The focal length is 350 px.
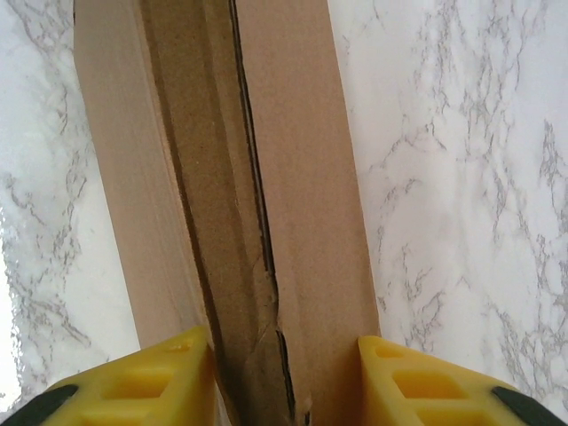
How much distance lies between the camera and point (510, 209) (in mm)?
334

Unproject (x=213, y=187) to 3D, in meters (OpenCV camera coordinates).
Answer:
(-0.016, -0.006, 0.078)

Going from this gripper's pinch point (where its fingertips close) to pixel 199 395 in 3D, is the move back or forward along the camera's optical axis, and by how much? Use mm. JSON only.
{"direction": "back", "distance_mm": 22}

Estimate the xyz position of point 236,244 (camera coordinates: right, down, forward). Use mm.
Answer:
(-10, 6, 77)

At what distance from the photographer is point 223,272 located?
79 millimetres

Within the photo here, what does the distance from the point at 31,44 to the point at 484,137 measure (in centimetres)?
36.1

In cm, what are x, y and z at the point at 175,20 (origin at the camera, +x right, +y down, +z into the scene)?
(-2.4, -4.3, 7.7)

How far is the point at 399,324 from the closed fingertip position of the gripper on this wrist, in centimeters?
22.5

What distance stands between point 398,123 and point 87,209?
0.243m

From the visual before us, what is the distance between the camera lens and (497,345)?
324mm

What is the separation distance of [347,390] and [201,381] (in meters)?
0.037

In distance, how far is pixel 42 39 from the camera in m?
0.210

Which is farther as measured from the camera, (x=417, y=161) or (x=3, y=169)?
(x=417, y=161)

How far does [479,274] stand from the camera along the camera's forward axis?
0.319 metres

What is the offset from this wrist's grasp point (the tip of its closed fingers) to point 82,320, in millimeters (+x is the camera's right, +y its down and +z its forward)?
(-124, 29, 120)

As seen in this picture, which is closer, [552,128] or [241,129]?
[241,129]

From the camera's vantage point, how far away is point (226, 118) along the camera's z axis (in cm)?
7.5

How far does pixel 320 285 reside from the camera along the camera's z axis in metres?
0.085

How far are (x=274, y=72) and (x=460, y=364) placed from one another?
0.324 meters

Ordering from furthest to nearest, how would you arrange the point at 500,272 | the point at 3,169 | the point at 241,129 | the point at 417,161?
the point at 500,272, the point at 417,161, the point at 3,169, the point at 241,129

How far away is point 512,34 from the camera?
0.341 meters

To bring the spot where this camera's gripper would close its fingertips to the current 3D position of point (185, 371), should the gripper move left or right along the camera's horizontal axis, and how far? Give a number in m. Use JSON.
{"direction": "left", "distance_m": 0.020}

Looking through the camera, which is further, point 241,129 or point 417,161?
point 417,161

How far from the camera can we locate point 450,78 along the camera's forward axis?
12.36 inches

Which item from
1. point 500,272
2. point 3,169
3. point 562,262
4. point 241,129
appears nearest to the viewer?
point 241,129

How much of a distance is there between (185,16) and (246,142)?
3.1 centimetres

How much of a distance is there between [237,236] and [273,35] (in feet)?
0.159
